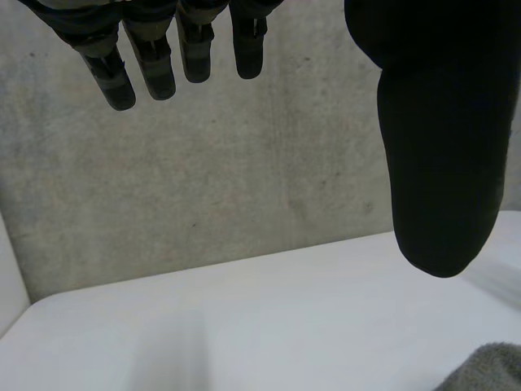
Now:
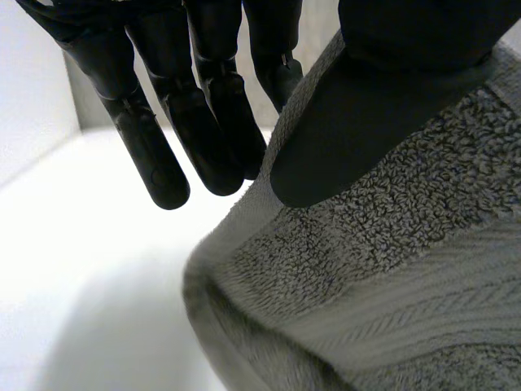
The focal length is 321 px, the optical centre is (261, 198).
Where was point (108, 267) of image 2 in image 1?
out of view
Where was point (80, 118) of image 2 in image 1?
[29, 291]
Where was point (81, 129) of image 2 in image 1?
[32, 304]
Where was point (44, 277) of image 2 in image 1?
out of view
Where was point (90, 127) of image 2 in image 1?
[41, 296]
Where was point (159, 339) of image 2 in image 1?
out of view
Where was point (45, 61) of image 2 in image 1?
out of view
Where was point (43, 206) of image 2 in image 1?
out of view
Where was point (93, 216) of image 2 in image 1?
out of view
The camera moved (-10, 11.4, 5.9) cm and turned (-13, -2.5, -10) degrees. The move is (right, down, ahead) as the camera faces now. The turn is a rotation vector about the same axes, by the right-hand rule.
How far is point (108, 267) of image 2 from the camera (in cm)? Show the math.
In image 1: out of view, so can't triangulate
Depth: about 30.1 cm
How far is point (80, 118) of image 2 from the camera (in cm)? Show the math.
In image 1: (29, 291)
Lens distortion: small
With the camera's turn undone = (29, 291) rotated by (13, 2.5, 10) degrees = (49, 177)
Shift in y = 177 - 118 = 59 px
Pixels from centre = 177 - 198 = -21 px
Depth = (focal length * move down - pixels from centre * move ahead) / shift = (321 * 11.4 - (-21) * 5.9) / 59 = (3659.4 - (-123.9)) / 59 = 3783.3 / 59 = 64.1 cm
